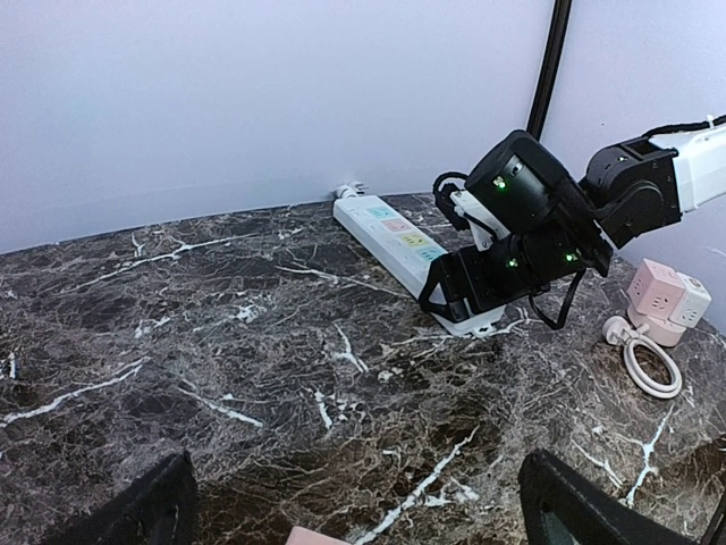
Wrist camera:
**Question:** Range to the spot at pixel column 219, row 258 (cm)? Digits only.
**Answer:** 48.1

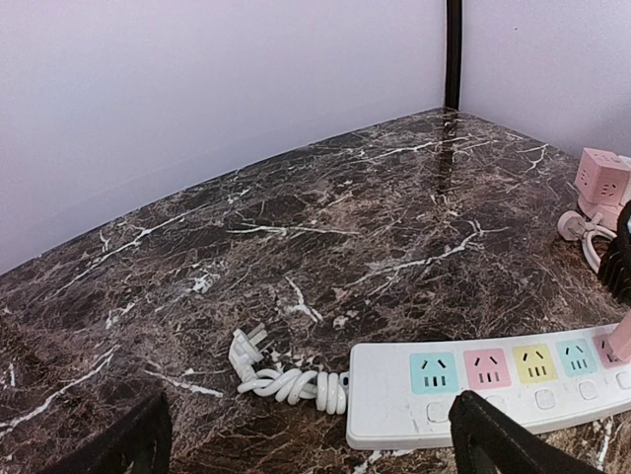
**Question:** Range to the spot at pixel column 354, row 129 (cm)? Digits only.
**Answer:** 71.8

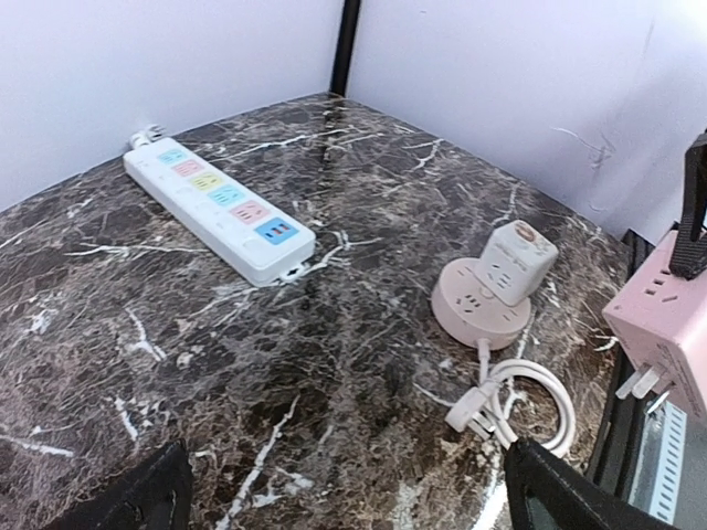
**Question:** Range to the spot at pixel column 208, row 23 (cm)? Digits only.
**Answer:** 51.3

